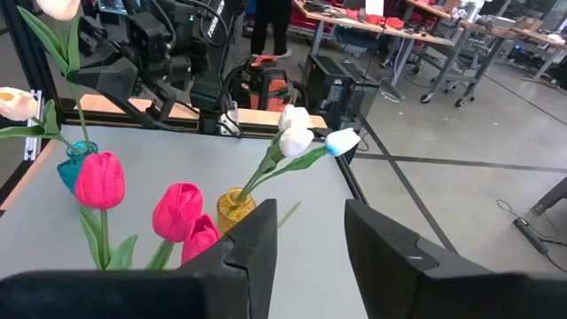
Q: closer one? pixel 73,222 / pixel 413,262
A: pixel 413,262
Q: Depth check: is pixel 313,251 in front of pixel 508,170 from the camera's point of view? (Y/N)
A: Y
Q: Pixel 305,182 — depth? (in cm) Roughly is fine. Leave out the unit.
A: 73
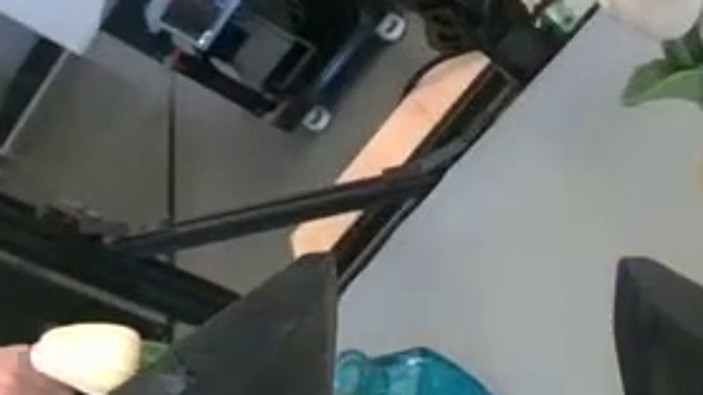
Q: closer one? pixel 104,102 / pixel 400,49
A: pixel 400,49
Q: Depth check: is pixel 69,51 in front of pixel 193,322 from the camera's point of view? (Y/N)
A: N
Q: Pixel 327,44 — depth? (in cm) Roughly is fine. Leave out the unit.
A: 298
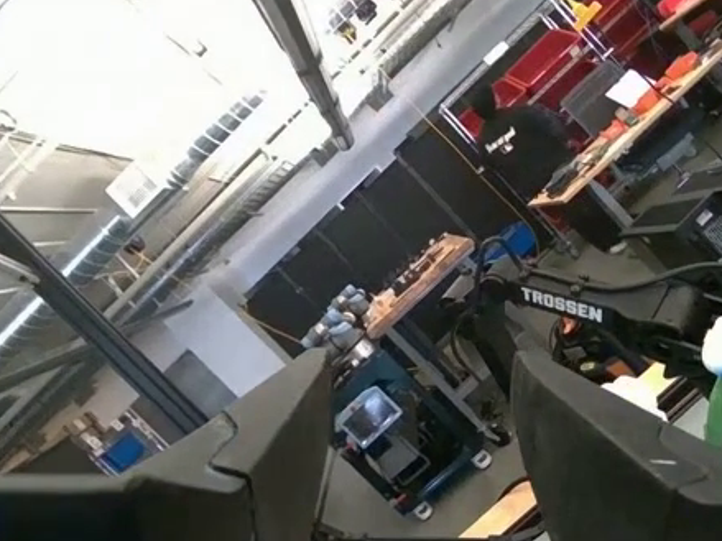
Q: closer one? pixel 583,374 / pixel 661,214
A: pixel 583,374
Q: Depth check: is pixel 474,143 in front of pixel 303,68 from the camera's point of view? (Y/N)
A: N
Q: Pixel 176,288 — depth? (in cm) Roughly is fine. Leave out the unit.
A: 494
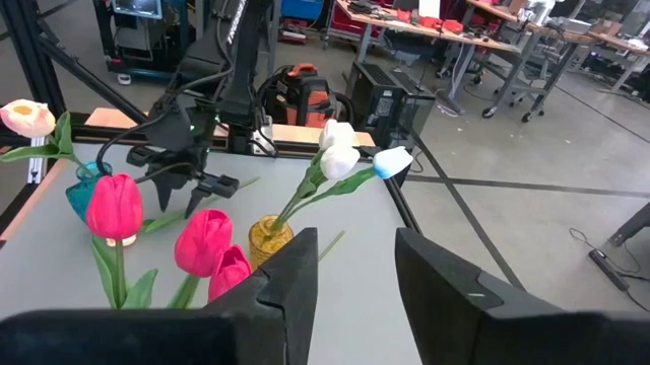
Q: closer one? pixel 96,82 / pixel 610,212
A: pixel 96,82
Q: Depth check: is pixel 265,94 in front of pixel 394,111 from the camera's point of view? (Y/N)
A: Y
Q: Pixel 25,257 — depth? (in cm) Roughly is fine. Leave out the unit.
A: 49
